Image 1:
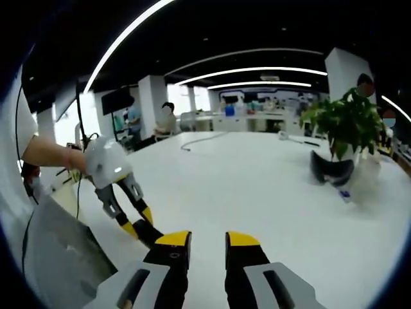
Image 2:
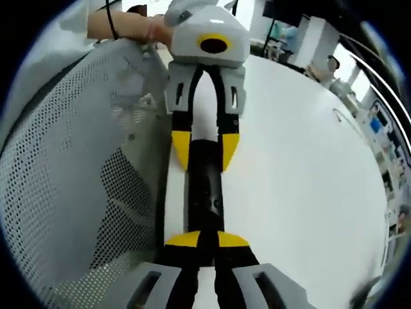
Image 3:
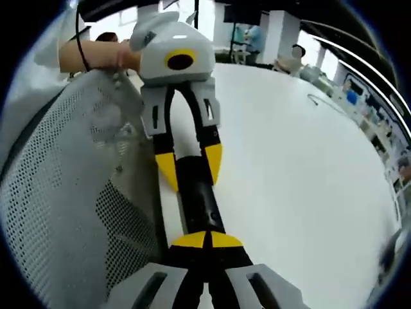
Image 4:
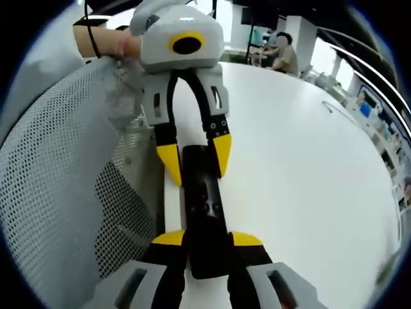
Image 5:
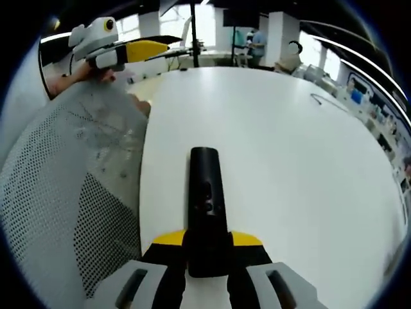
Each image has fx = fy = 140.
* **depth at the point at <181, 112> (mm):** 277
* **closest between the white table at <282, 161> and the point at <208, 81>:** white table at <282, 161>
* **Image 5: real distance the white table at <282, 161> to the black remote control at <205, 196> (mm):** 140
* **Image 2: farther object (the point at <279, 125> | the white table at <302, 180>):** point at <279, 125>
